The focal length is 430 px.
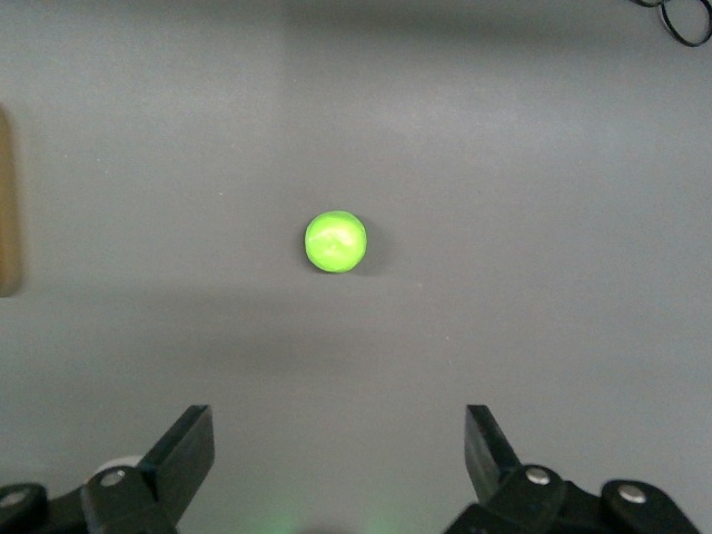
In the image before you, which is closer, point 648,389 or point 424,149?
point 424,149

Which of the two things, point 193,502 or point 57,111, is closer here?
point 57,111

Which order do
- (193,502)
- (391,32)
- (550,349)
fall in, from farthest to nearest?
1. (193,502)
2. (550,349)
3. (391,32)

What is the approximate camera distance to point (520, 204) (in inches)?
22.55

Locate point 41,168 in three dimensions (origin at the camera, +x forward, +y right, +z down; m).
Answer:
(0.568, -0.423, -0.134)

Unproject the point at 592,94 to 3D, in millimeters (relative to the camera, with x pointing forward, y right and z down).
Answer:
(546, 299, -224)

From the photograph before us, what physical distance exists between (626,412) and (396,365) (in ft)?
1.149

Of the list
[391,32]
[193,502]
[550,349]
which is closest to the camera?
[391,32]

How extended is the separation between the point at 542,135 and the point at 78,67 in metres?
0.601

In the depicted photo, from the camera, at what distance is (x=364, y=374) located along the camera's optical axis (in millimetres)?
622

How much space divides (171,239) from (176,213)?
0.037 meters

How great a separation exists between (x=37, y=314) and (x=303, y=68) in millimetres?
506

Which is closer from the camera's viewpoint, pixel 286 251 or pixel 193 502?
pixel 286 251

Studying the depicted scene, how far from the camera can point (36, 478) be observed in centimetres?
65.9

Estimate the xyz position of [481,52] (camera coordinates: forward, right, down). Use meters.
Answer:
(0.537, 0.153, -0.271)

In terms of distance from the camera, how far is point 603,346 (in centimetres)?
61.1

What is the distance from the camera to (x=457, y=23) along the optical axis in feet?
1.740

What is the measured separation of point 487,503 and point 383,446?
59.2 centimetres

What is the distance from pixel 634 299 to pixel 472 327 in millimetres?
230

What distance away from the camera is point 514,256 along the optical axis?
58.7cm

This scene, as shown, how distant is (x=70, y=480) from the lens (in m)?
0.660

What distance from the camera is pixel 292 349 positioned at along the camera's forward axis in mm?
615

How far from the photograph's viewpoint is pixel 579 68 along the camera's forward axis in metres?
0.540
